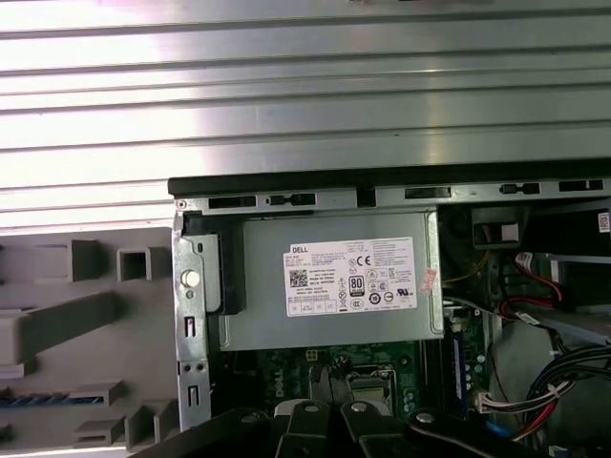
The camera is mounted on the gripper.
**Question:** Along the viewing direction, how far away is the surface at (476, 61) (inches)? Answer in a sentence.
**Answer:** I'd say 15.4 inches.

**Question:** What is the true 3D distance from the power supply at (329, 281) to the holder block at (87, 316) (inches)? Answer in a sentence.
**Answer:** I get 9.0 inches.

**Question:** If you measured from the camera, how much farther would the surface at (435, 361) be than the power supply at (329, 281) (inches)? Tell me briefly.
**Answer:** Around 5.4 inches, I think.

